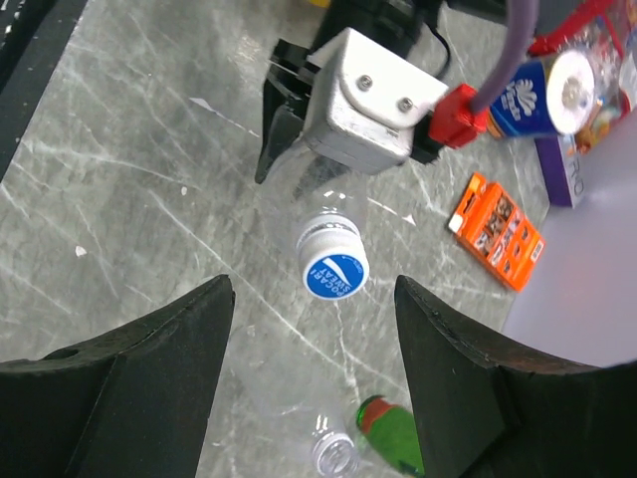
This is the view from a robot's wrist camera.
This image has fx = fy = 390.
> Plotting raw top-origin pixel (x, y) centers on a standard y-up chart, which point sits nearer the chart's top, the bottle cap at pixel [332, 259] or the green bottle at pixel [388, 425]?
The green bottle.
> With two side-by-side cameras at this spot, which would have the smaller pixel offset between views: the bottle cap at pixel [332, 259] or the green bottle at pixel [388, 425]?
The green bottle.
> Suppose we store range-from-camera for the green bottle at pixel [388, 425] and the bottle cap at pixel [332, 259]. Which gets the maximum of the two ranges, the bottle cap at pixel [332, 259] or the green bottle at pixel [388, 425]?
The green bottle.
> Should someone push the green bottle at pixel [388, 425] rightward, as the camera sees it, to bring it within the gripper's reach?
No.
